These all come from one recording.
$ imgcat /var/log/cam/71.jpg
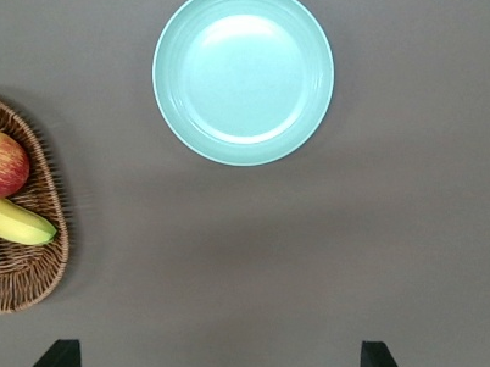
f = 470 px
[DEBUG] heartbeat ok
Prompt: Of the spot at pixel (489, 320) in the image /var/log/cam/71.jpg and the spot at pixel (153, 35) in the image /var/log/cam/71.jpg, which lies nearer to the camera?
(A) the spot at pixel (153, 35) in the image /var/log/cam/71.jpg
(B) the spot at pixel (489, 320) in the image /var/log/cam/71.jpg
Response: A

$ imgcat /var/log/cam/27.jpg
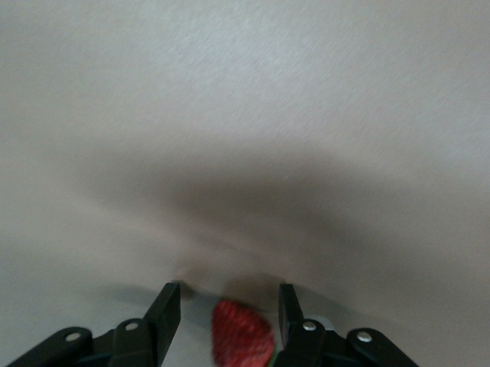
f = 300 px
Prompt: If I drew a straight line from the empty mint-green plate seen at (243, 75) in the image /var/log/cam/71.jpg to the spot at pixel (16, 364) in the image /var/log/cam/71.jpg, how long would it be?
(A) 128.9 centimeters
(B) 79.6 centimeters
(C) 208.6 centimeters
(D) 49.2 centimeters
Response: D

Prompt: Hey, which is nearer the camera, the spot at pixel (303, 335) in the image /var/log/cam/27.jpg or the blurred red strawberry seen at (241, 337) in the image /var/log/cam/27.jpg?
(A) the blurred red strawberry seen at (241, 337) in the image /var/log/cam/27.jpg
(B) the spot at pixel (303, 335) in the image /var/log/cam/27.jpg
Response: B

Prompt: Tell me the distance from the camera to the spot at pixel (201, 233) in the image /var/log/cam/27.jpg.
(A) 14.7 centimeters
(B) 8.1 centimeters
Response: A

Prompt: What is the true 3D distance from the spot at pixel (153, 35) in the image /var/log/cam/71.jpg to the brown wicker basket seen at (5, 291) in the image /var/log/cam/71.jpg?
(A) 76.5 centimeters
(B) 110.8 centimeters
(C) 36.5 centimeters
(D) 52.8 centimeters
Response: C

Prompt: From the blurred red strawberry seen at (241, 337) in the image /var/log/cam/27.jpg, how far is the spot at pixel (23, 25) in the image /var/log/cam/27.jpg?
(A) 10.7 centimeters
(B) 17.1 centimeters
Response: B

